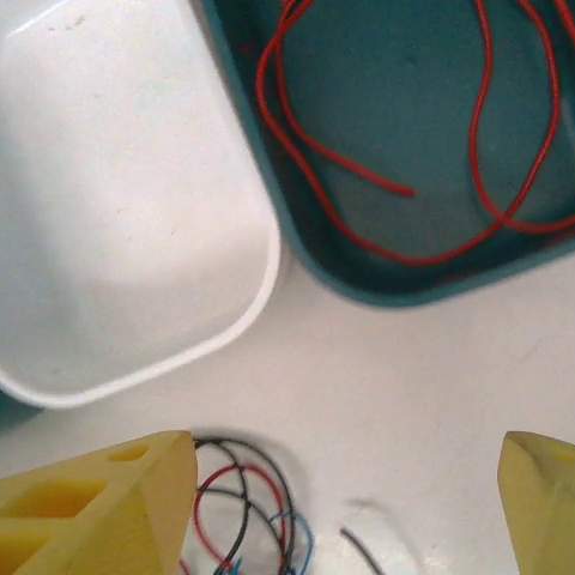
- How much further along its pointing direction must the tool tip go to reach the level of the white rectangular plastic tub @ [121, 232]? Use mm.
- 196 mm forward.
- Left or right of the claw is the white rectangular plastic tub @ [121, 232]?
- Left.
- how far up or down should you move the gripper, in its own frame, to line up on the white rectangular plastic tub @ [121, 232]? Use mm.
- You'd move 25 mm down.
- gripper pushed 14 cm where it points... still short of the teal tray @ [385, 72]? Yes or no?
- Yes.
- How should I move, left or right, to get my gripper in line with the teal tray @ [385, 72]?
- The answer is right.
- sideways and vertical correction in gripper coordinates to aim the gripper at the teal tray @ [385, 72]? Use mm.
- It's 20 mm right and 62 mm up in the gripper's frame.
